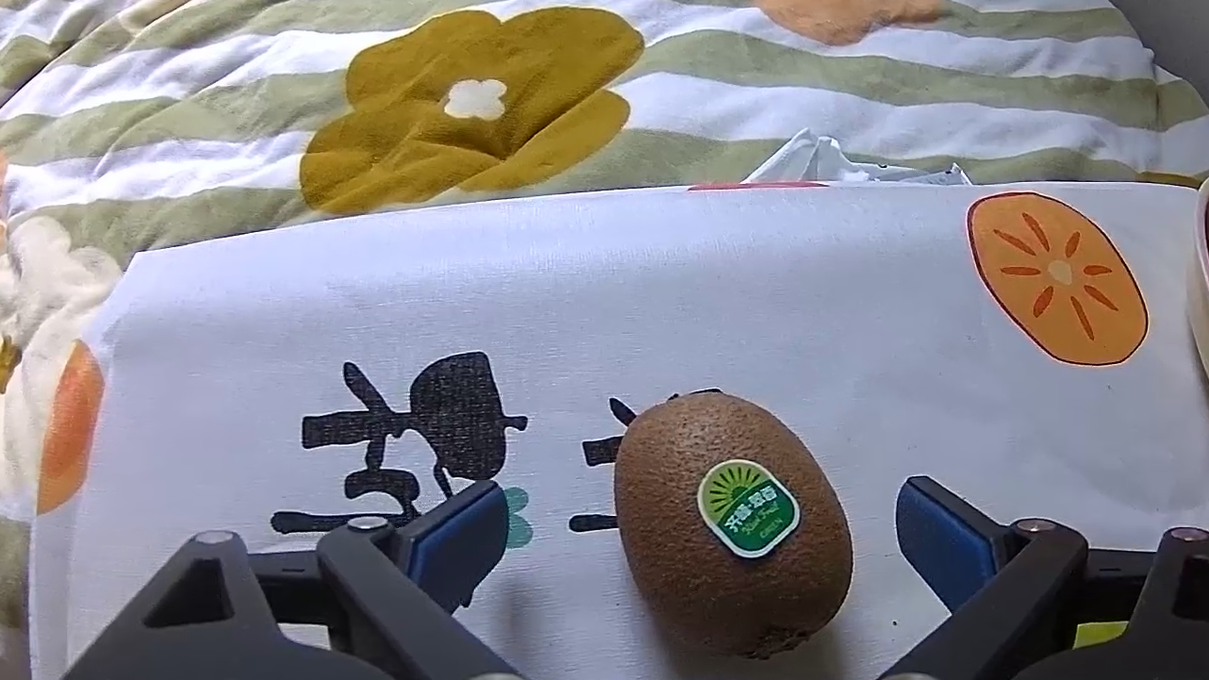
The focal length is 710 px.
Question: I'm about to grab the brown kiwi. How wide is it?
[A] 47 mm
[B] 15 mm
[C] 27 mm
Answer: A

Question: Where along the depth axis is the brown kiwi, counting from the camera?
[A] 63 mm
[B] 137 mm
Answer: B

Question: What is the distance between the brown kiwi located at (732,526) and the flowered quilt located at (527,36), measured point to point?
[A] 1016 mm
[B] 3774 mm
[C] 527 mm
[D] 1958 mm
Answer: C

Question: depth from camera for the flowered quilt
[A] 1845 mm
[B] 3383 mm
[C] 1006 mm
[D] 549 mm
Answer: D

